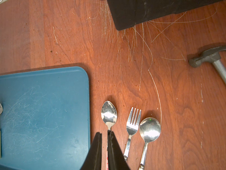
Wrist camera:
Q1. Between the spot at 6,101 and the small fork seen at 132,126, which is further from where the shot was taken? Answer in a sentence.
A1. When the small fork seen at 132,126 and the spot at 6,101 are compared by camera distance, the farther is the spot at 6,101.

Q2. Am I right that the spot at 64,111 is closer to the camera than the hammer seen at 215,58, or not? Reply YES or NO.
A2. NO.

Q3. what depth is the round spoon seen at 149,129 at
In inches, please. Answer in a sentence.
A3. The distance between the lens and the round spoon seen at 149,129 is 7.0 inches.

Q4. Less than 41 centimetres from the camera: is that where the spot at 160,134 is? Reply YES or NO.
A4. YES.

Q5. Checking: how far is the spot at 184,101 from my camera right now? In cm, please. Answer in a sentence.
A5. From the lens, the spot at 184,101 is about 18.3 centimetres away.

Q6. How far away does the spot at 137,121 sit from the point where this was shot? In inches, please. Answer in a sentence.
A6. The camera sees the spot at 137,121 at a depth of 7.7 inches.

